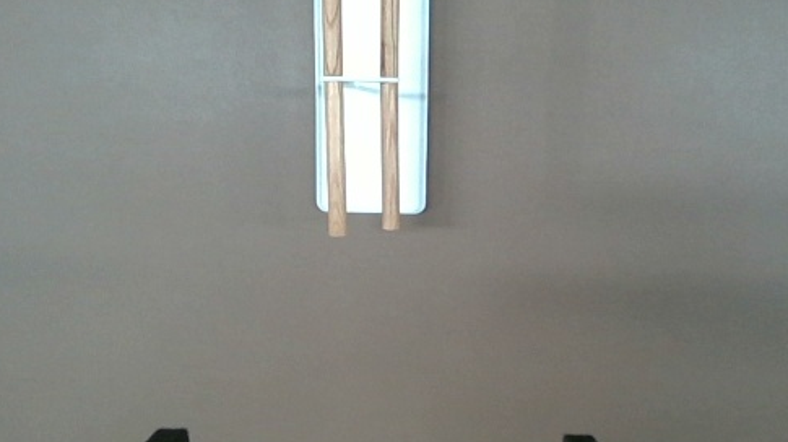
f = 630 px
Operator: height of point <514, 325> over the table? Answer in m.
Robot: It's 0.000 meters up.
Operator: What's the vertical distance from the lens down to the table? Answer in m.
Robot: The camera is at 0.608 meters.
